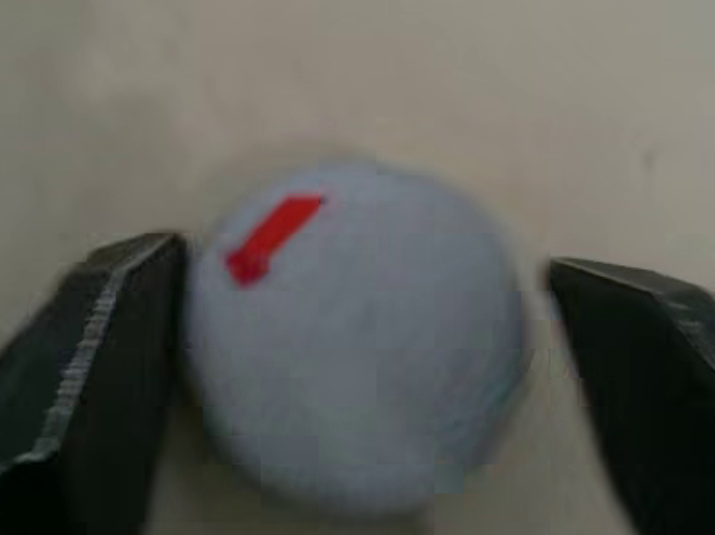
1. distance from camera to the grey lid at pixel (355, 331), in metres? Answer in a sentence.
The depth of the grey lid at pixel (355, 331) is 0.089 m.
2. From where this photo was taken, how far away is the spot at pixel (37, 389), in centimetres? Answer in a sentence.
The range from the camera to the spot at pixel (37, 389) is 6.3 cm.
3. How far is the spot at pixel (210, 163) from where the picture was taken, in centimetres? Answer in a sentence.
The spot at pixel (210, 163) sits 11.1 cm from the camera.
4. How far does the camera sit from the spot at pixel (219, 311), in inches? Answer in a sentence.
From the viewpoint of this photo, the spot at pixel (219, 311) is 3.5 in away.
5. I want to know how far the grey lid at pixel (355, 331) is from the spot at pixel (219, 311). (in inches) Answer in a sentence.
The distance from the grey lid at pixel (355, 331) to the spot at pixel (219, 311) is 0.7 in.
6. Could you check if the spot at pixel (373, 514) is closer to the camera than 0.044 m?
No.
